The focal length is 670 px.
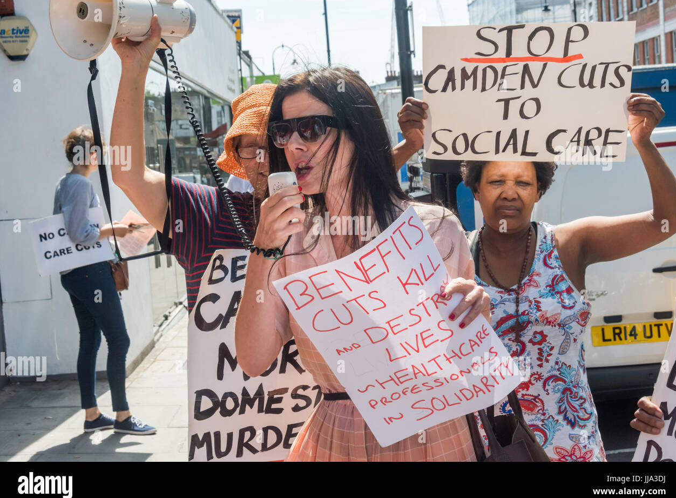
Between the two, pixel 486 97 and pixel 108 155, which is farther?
pixel 108 155

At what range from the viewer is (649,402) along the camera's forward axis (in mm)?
1914

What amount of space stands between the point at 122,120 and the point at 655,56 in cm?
3959

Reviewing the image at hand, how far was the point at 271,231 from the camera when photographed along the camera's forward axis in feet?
5.10

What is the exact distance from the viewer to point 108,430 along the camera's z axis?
5.03m

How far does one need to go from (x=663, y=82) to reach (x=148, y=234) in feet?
13.9

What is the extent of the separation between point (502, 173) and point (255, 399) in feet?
3.91

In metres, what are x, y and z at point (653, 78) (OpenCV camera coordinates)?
(2.84, -1.54, 6.01)

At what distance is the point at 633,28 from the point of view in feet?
7.07

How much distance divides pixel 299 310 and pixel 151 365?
213 inches

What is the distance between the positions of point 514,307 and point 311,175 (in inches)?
35.6

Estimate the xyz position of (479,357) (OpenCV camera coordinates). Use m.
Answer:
(0.36, 0.27, 1.68)

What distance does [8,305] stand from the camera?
5945mm

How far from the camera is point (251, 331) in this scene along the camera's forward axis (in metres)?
1.72

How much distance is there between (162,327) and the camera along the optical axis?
7977 mm

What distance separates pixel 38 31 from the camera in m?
5.82

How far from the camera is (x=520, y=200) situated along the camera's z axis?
94.1 inches

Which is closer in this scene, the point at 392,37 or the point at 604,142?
the point at 604,142

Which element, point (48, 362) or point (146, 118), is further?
point (146, 118)

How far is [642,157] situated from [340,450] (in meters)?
1.32

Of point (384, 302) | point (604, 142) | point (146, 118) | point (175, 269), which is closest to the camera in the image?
point (384, 302)

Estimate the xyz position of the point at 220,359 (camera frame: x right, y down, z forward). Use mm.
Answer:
(-400, 378, 2278)

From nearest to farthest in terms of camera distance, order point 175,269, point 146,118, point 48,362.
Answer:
point 48,362, point 146,118, point 175,269
